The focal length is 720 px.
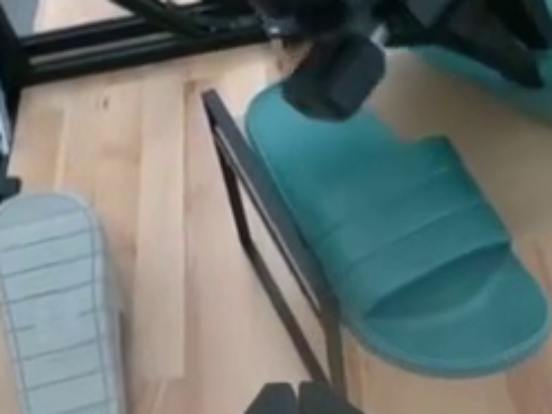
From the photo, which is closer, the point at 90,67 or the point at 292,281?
the point at 292,281

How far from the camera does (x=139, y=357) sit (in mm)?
603

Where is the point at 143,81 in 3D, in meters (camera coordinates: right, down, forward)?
(-0.152, -0.142, 0.835)

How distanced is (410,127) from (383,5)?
19.5 centimetres

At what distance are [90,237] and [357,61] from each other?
0.358 metres

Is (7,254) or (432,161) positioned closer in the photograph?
(432,161)

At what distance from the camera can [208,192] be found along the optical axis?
0.714 meters

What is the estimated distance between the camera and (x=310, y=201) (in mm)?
421

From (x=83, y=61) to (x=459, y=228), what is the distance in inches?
23.28

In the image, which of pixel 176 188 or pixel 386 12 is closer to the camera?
pixel 386 12

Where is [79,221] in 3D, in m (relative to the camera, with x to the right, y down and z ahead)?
(-0.171, 0.013, 0.619)

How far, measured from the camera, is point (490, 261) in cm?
40.1

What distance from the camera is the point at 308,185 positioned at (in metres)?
0.435

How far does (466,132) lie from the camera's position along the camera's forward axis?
1.681ft

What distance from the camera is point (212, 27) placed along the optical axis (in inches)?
33.16

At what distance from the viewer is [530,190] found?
1.550 feet

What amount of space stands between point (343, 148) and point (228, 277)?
22.6 centimetres
